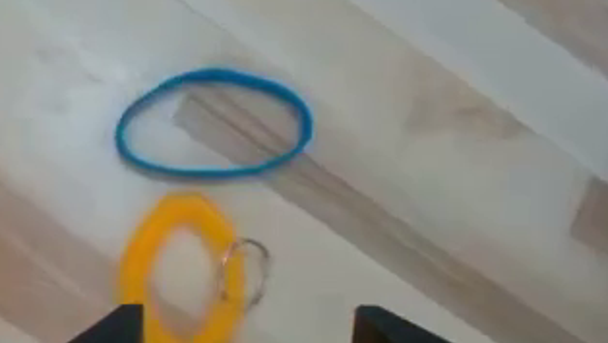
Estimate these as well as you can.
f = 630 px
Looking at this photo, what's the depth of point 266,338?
219 millimeters

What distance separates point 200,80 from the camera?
236 millimeters

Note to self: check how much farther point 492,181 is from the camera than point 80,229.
63 millimeters

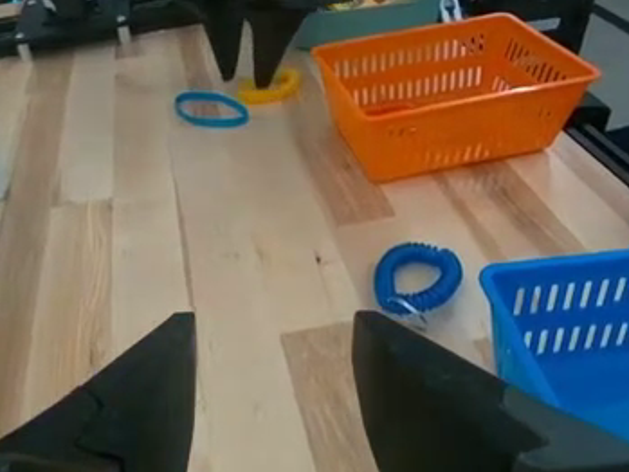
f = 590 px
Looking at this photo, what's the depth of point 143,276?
333 millimeters

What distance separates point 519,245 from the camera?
349 millimeters

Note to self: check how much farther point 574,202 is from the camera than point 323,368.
92 millimeters

